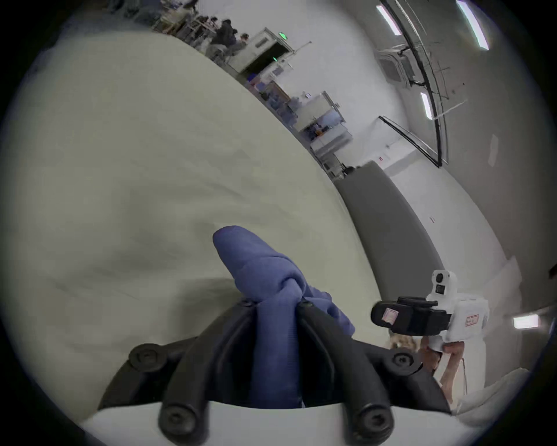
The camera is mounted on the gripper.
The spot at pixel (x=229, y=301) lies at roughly 7 in from the camera.
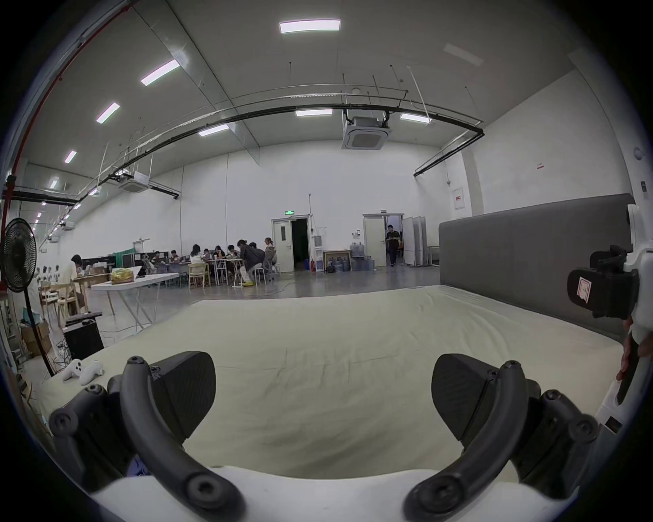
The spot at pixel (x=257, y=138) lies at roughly 246 in from the camera.
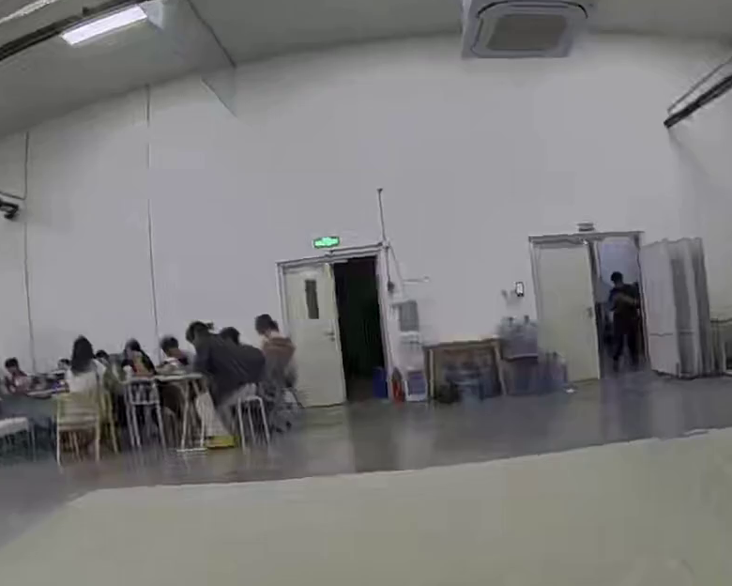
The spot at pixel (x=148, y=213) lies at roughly 307 in from the camera.
